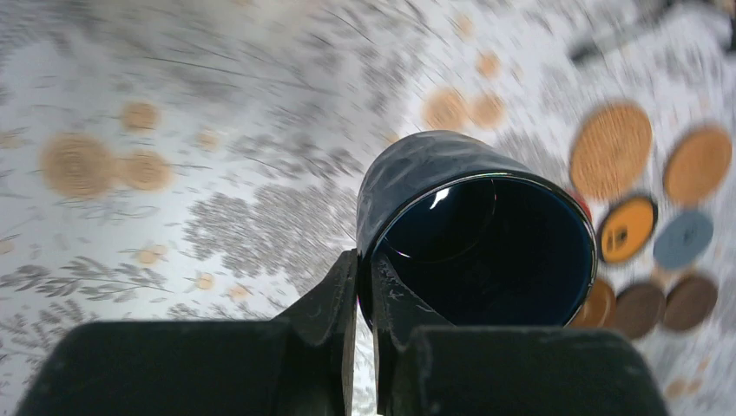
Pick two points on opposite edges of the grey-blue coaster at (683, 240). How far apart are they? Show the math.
Physical span ~ 8.2 cm
Edges: (658, 264), (706, 216)
Span in pixels = sqrt((706 - 658)**2 + (264 - 216)**2) = 68 px
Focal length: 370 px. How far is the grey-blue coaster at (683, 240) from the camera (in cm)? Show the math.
Depth = focal length * physical span / span in pixels = 370 * 8.2 / 68 = 44.6 cm
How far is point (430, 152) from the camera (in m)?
0.147
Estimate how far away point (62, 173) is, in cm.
25.6
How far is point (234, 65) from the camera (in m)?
0.265
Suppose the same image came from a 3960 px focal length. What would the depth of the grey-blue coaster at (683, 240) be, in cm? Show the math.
Depth = focal length * physical span / span in pixels = 3960 * 8.2 / 68 = 477.5 cm
